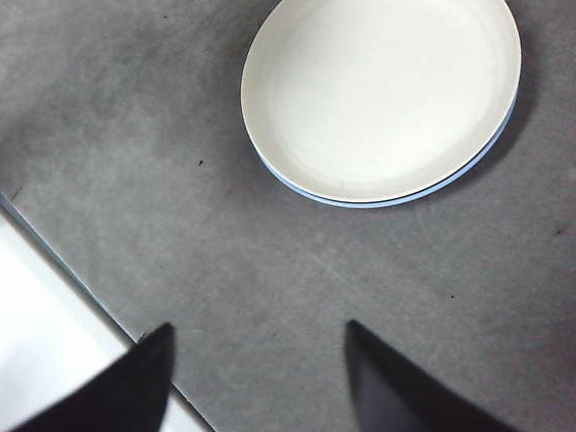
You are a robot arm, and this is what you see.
Looking down the gripper's axis, the fingertips are behind the white plate at (382, 85) by 10.9 inches.
For the fingertips to be even with the blue plate at (387, 201), the arm must advance 8.0 inches.
In the end effector frame, the vertical misalignment between the approach axis and the white plate at (382, 85) is 1.7 inches up.
With respect to the fingers, the white plate at (382, 85) is located on the right.
